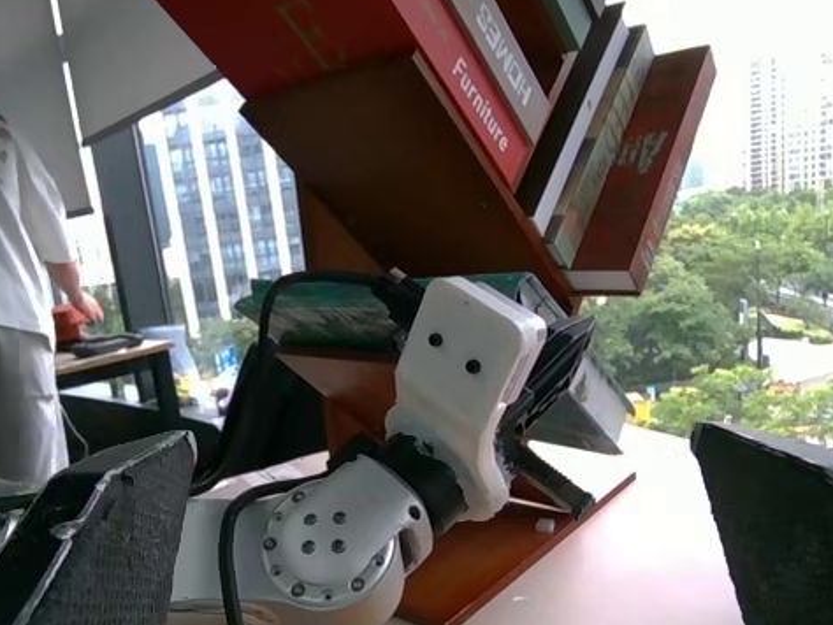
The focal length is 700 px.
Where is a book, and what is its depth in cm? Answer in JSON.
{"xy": [628, 220], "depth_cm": 40.2}
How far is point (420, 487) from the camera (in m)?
0.262
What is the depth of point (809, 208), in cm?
110.5
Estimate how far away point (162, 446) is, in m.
0.092
